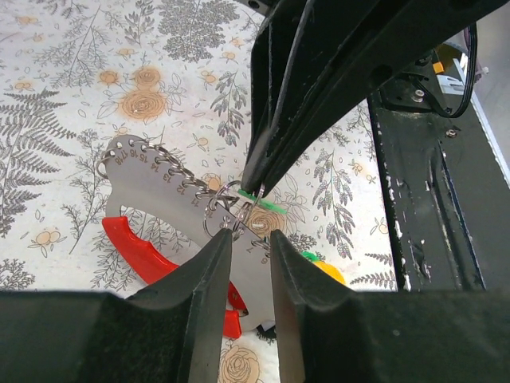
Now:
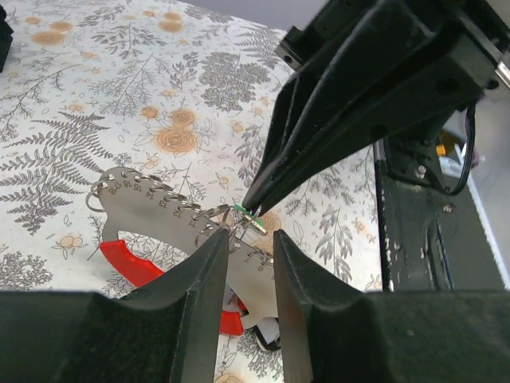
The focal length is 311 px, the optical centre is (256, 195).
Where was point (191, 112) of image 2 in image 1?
[155, 69]
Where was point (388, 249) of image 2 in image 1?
[390, 187]
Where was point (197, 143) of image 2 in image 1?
[167, 104]
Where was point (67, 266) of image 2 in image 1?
[48, 265]
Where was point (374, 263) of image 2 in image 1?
[376, 206]
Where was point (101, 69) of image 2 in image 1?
[44, 34]
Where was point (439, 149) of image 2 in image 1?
[436, 67]
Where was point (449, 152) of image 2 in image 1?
[447, 68]
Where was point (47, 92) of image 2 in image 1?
out of view
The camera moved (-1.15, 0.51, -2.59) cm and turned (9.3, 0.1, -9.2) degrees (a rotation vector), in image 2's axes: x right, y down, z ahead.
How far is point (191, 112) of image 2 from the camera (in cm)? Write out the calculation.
Match in image 1: (155, 69)
Lens distortion: small
With the camera's turn undone = (155, 69) rotated by (-9.3, -0.1, 9.2) degrees = (176, 111)
Shift in x = 176 − 191 = -15 px
Pixels from centre = 176 − 256 = -80 px
Depth = (focal length × move right − pixels from centre × move ahead) ÷ shift = (311 × (-1.15) − (-80) × (-2.59)) ÷ (-15) = (-357.65 − 207.2) ÷ (-15) = -564.85 ÷ (-15) = 37.7 cm
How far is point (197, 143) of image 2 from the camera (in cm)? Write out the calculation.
Match in image 1: (167, 104)
Lens distortion: small
With the camera's turn undone = (167, 104) rotated by (-9.3, -0.1, 9.2) degrees = (181, 144)
Shift in x = 181 − 197 = -16 px
Pixels from centre = 181 − 256 = -75 px
Depth = (focal length × move right − pixels from centre × move ahead) ÷ shift = (311 × (-1.15) − (-75) × (-2.59)) ÷ (-16) = (-357.65 − 194.25) ÷ (-16) = -551.9 ÷ (-16) = 34.5 cm
